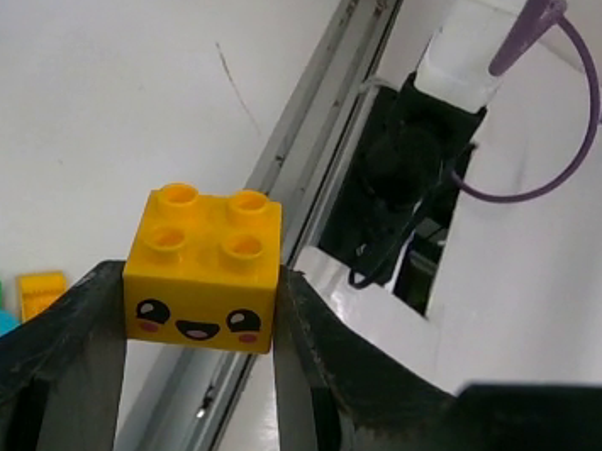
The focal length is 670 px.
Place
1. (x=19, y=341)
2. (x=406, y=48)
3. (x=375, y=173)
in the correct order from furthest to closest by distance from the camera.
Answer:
(x=406, y=48)
(x=375, y=173)
(x=19, y=341)

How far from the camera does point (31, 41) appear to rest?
20.60 inches

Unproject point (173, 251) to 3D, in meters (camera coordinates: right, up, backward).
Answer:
(-0.026, -0.005, -0.136)

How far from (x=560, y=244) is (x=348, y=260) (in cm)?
26.6

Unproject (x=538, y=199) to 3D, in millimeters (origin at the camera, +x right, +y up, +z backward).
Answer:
(246, 28, -726)

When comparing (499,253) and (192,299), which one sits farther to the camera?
(499,253)

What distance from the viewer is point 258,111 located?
1.978ft

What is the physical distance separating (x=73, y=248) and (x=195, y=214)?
360 millimetres

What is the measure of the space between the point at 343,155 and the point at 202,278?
1.636 feet

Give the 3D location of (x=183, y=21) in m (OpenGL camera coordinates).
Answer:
(-0.108, 0.189, -0.601)

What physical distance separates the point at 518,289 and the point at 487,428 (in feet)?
2.171

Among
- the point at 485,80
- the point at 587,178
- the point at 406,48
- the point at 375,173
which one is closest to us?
the point at 485,80

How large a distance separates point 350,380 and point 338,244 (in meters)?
0.492

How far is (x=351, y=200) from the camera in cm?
59.8

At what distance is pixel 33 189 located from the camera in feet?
1.575

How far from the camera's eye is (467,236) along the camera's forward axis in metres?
0.664

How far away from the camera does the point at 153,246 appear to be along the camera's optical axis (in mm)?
137

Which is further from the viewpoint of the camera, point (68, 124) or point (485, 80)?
point (68, 124)

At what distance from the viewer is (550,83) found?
2.645ft

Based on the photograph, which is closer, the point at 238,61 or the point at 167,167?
the point at 167,167

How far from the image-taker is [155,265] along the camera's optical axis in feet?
0.450

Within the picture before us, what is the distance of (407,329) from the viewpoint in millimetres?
589

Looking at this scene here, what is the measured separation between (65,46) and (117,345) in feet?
1.529
